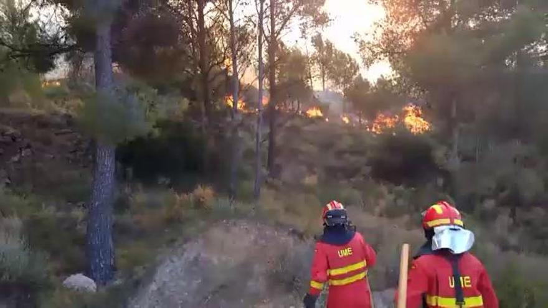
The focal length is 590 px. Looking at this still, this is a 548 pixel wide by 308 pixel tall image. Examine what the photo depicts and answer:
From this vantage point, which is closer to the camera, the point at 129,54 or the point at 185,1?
the point at 129,54

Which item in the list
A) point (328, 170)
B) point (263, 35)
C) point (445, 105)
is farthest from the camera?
point (328, 170)

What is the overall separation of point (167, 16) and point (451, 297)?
33.1 ft

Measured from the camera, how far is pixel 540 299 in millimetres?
8445

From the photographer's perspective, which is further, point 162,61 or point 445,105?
point 445,105

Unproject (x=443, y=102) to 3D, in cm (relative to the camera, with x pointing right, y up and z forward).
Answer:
(560, 169, 1967)

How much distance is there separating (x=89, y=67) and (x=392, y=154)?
1579 centimetres

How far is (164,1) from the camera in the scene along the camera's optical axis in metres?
13.1

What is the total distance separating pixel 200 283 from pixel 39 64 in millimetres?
4974

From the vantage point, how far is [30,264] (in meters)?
8.59

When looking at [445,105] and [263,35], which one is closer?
[263,35]

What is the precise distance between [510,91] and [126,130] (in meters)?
12.6

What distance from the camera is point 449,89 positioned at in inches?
714

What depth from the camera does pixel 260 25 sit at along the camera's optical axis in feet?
53.4

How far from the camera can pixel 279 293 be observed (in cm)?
920

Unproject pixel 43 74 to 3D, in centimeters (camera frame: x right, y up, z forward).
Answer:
(-436, 151, 1122)

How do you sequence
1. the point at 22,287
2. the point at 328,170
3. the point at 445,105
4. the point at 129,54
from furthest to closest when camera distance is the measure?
1. the point at 328,170
2. the point at 445,105
3. the point at 129,54
4. the point at 22,287

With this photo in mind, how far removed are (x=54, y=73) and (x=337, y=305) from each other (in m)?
7.97

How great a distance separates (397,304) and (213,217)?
26.3 feet

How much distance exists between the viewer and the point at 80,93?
11.1 m

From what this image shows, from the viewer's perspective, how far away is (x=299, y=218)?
42.9ft

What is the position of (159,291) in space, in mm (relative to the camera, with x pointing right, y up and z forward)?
(-1720, -2072, 8938)

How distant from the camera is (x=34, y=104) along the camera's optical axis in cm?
2233
